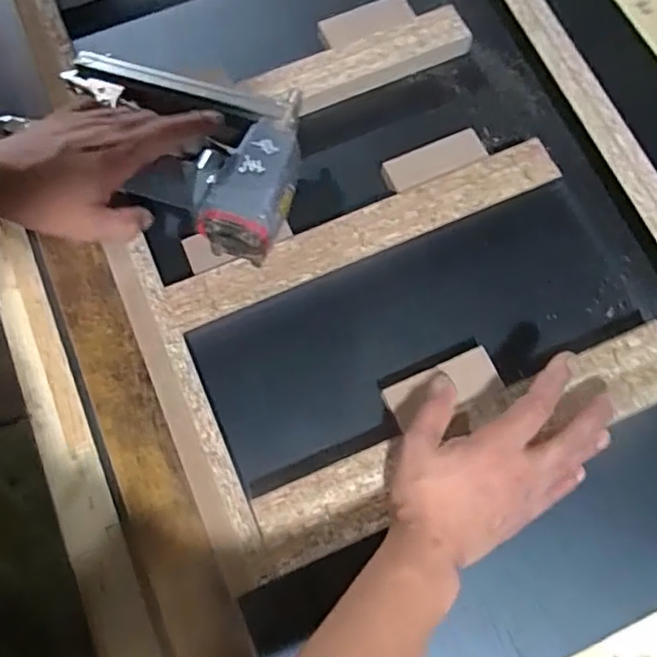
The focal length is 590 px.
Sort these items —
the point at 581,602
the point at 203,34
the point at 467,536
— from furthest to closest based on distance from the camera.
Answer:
1. the point at 203,34
2. the point at 581,602
3. the point at 467,536

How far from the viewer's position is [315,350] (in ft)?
1.426

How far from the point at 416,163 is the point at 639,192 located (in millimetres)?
172

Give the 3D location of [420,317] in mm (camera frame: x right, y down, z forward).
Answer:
(69, -8, 442)

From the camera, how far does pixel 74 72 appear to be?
18.26 inches

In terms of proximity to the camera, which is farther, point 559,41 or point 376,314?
point 559,41

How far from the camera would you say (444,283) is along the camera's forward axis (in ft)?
1.461

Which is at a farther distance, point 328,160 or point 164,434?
point 328,160

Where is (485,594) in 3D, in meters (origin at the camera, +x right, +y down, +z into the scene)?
(0.106, 0.180, 0.399)

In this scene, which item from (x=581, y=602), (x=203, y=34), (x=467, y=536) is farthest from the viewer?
(x=203, y=34)

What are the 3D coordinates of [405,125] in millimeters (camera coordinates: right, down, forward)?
(66, -173, 503)

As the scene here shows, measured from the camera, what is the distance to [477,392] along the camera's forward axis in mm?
411

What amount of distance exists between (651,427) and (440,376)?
0.515ft

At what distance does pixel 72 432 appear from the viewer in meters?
0.437

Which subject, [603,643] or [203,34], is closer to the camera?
[603,643]

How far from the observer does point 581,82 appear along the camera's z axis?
0.488 metres

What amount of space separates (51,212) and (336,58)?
0.269m

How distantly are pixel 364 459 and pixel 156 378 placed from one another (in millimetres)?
156

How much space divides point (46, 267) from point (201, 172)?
0.465ft

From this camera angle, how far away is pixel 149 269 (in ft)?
1.443

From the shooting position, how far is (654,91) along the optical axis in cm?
52.7

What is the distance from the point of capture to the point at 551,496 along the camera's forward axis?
1.275 feet

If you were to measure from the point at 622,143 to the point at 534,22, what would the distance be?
0.134 metres
